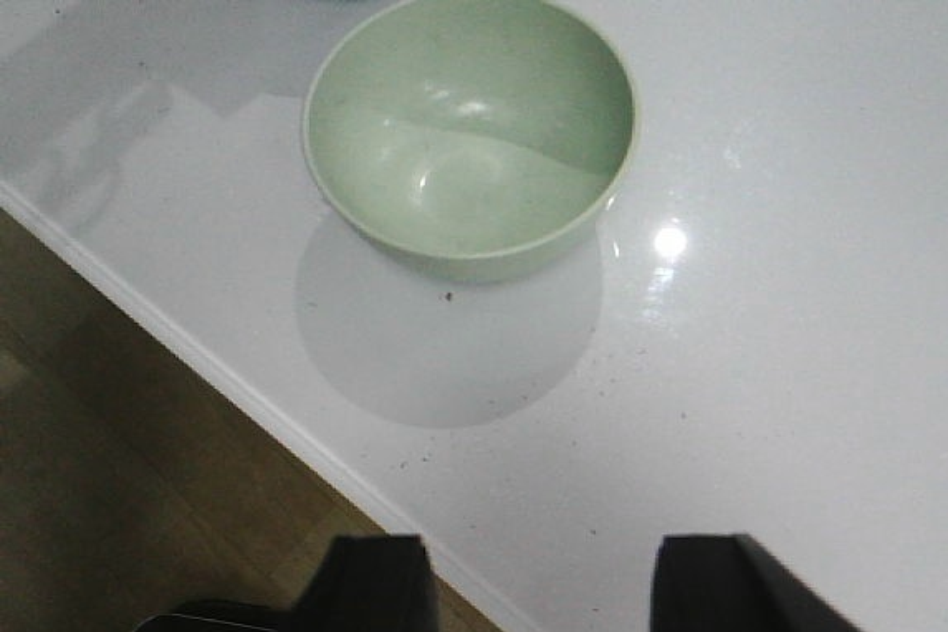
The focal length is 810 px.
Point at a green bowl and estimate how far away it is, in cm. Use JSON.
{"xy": [469, 133], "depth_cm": 38.4}
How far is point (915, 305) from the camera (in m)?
0.355
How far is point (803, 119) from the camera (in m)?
0.395
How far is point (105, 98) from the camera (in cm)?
40.9
